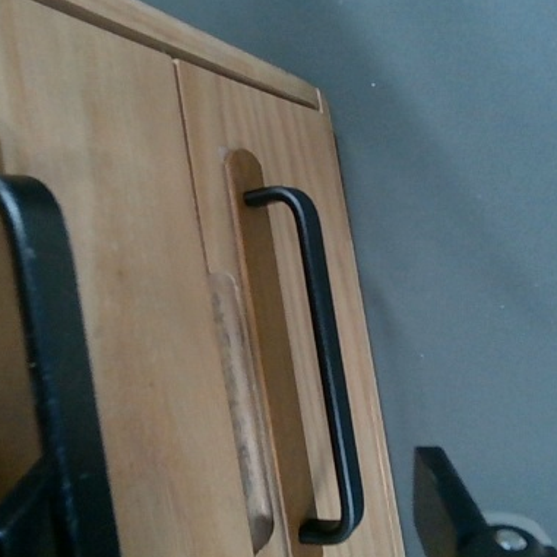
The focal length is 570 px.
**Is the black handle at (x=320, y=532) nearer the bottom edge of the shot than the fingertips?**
Yes.

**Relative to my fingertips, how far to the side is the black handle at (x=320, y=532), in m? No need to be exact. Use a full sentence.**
The lateral move that lines the hand up with the black handle at (x=320, y=532) is 0.03 m right.

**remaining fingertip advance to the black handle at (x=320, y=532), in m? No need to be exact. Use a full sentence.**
The forward distance from the fingertips along the tool axis to the black handle at (x=320, y=532) is 0.09 m.

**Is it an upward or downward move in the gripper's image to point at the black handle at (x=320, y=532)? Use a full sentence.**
In the wrist camera frame, the gripper points at the black handle at (x=320, y=532) by going down.

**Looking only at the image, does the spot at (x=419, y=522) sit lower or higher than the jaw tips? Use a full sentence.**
In the image, the spot at (x=419, y=522) appears lower than the jaw tips.

